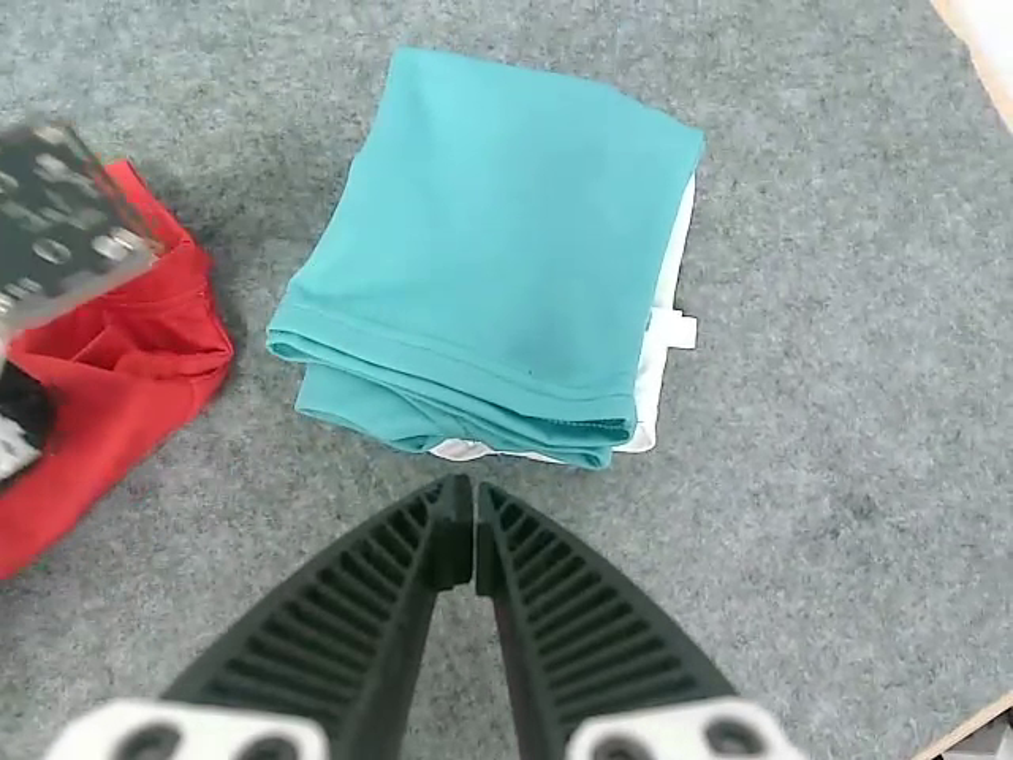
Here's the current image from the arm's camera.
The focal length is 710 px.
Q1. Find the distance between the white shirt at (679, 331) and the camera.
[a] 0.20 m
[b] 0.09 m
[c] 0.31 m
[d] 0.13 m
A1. c

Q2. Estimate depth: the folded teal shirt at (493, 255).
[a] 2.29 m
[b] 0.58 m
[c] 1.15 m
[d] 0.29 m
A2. d

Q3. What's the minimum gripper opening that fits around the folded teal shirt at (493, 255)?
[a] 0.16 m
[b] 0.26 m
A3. a

